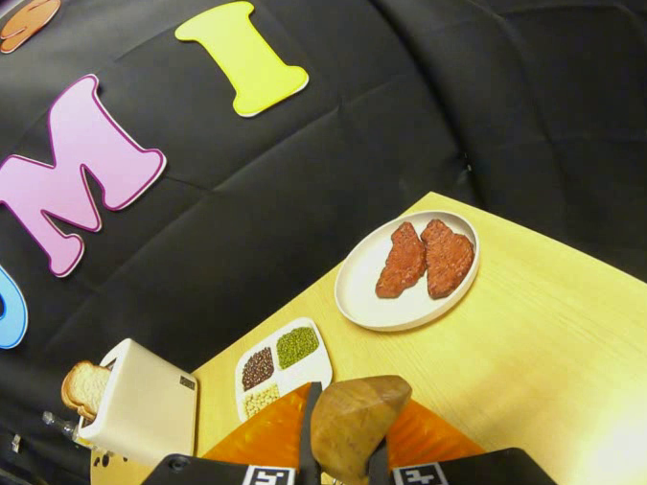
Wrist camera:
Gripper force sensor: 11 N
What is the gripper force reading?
11 N
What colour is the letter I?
Yellow
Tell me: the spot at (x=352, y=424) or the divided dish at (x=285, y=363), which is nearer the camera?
The spot at (x=352, y=424).
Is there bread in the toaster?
Yes, a slice is sticking out.
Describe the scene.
A tilted view shows a light wooden-looking table against a dark cloth backdrop with colourful letters on it. On the table are a plate with two brown pieces that look like meat, a divided dish of beans or grains, and a white toaster with bread. The gripper's orange fingers hold a brownish-yellow object in the foreground.
